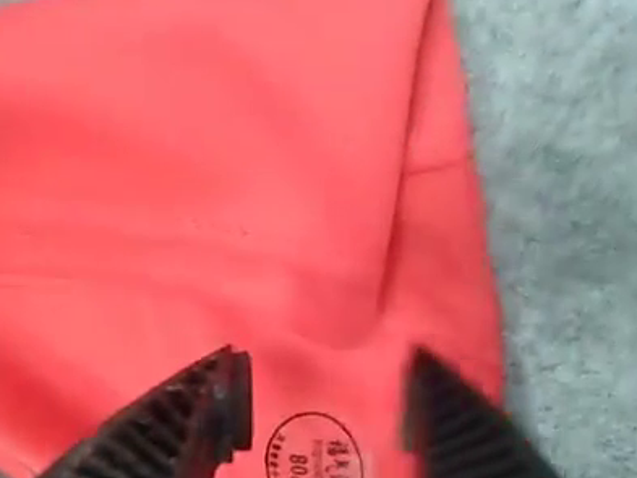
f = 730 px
I need the actual distance from the surface at (608, 143) to the red shirt near (109, 138), not the on-screen one.
Options: 5.9 centimeters | 8.9 centimeters | 13.6 centimeters | 20.7 centimeters
8.9 centimeters
Less than 30 centimeters between the lens and the red shirt near (109, 138)?
Options: No | Yes
Yes
Distance between the surface at (517, 127) and the surface at (167, 23) please
Options: 3.8 centimeters | 6.4 centimeters
6.4 centimeters
How far does the surface at (602, 136) lie from the point of view of this shot?
Options: 13.6 centimeters | 6.9 centimeters
13.6 centimeters
camera to the surface at (57, 430) distance pls
Options: 14.8 centimeters | 31.6 centimeters | 3.2 centimeters | 6.9 centimeters
14.8 centimeters
Along the viewing direction, how far away is the surface at (36, 383)?
Options: 9.0 centimeters | 14.7 centimeters | 5.5 centimeters | 24.1 centimeters
14.7 centimeters
